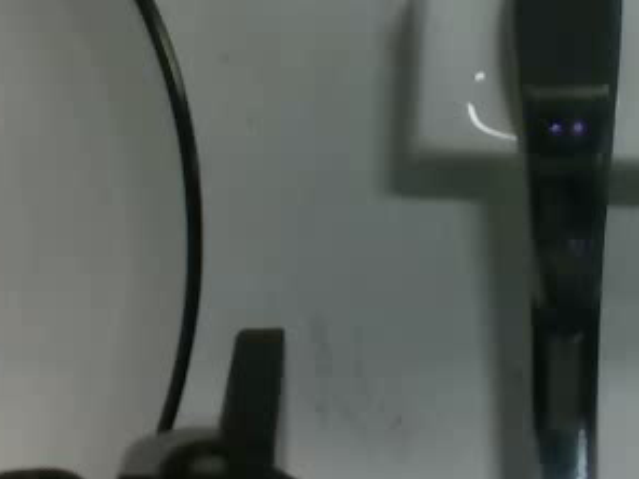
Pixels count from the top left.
Compare the depth of pixel (29, 18) and pixel (201, 464). Which is farther? Tell me briefly.
Answer:
That's pixel (29, 18).
Say the depth of pixel (357, 128). Answer in centimeters. Tell me briefly.
Answer:
22.2 centimeters, roughly.
Could you tell me how far apart pixel (178, 33) and pixel (344, 387) really are in centimeters? Tell me briefly.
Answer:
Close to 6.7 centimeters.
How far is pixel (344, 387) from me, looking through this camera in centimeters? Tell me briefly.
Answer:
Its depth is about 22.1 centimeters.
